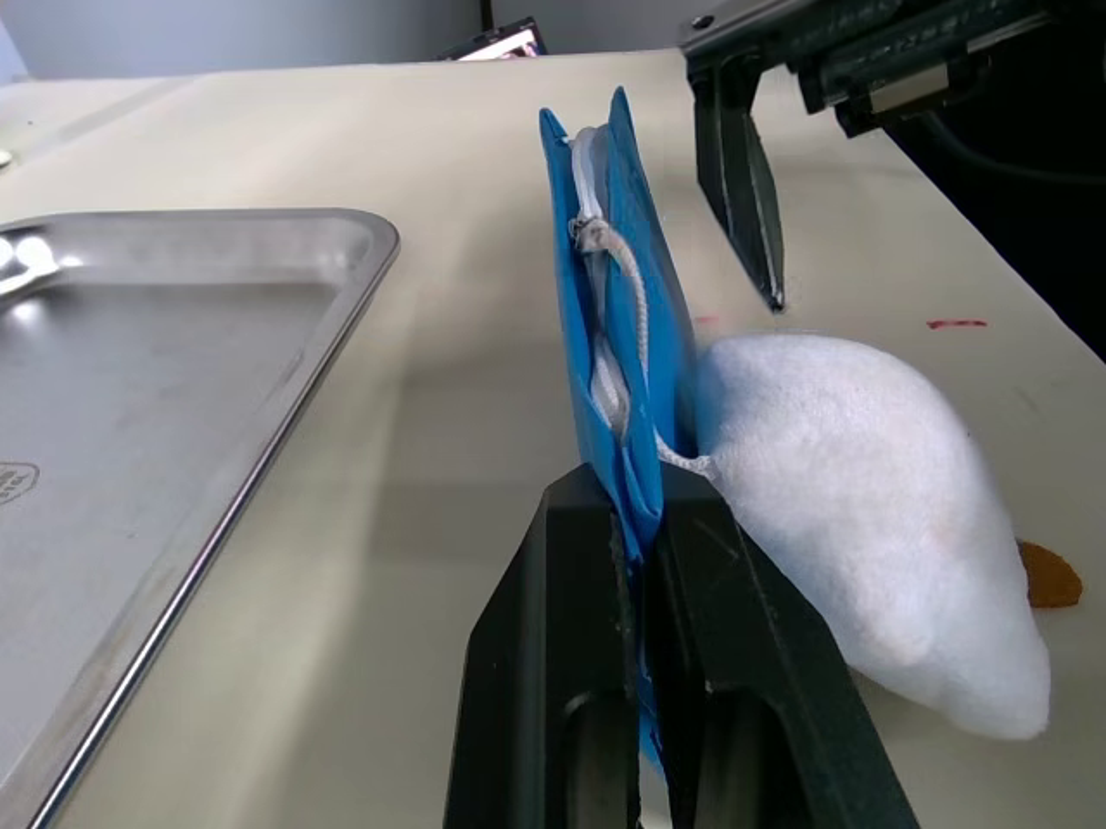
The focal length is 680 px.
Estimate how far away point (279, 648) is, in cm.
15.4
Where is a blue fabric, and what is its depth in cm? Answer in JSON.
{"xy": [628, 467], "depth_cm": 7.9}
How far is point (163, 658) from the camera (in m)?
0.154
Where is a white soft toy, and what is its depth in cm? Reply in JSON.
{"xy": [851, 470], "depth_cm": 10.8}
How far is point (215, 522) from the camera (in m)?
0.159
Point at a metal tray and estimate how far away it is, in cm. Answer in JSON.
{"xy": [170, 337], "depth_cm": 27.3}
